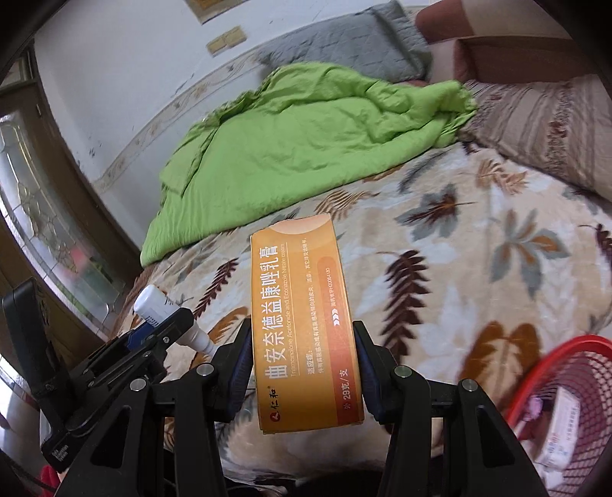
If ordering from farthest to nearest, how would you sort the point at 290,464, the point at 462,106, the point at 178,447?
the point at 462,106, the point at 290,464, the point at 178,447

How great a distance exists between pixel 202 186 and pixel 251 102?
432mm

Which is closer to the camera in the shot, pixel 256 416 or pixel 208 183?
pixel 256 416

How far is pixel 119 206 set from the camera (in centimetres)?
105.5

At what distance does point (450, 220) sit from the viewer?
12.44 inches

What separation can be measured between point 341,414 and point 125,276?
136.9 cm

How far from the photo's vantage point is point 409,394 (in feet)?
0.205

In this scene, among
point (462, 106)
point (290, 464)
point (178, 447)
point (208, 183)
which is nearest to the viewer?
point (178, 447)

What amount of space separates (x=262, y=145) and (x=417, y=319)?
2.195ft

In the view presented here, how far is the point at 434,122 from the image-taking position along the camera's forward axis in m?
0.484

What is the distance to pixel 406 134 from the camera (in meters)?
0.528

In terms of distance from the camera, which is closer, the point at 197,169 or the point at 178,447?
the point at 178,447

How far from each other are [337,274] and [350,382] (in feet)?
0.162

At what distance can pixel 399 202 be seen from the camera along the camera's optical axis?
1.373 ft

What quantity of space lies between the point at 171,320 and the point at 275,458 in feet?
0.614

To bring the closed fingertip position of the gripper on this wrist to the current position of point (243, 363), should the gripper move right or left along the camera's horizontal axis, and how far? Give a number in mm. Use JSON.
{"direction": "left", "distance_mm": 25}

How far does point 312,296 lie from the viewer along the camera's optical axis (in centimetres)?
10.6

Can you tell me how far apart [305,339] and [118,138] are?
1407 millimetres

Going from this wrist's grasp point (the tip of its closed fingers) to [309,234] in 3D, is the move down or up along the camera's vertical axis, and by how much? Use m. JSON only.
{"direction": "up", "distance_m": 0.052}

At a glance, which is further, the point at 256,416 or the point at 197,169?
the point at 197,169

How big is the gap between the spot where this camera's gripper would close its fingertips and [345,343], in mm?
38

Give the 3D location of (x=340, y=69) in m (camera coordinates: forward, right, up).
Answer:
(0.577, 0.129, 0.653)

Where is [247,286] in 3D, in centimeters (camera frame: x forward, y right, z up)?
(43.6, -10.4, -4.1)

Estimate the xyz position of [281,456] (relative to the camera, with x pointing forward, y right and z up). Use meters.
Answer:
(0.191, -0.022, -0.208)

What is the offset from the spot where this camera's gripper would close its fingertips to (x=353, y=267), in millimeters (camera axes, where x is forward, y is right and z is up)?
(208, 74, 31)

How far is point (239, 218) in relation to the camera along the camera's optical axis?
66.0 cm

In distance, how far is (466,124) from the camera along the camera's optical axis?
437 mm
